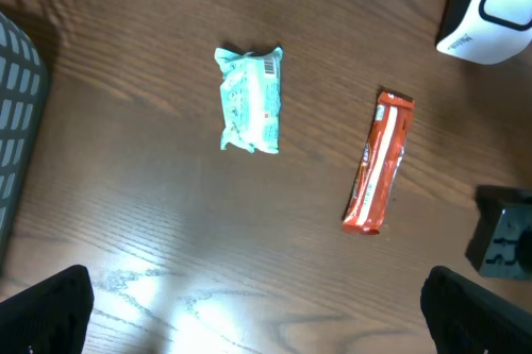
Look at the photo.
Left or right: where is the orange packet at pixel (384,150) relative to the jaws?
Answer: Right
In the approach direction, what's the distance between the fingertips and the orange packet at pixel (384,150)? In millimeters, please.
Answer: About 332 mm
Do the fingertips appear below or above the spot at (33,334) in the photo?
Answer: Above
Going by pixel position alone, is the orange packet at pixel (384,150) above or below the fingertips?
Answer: Above
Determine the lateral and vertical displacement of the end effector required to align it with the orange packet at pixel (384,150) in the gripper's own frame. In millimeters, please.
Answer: 166 mm right; 109 mm down
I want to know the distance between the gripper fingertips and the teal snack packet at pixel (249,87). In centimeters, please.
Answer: About 31.2 cm
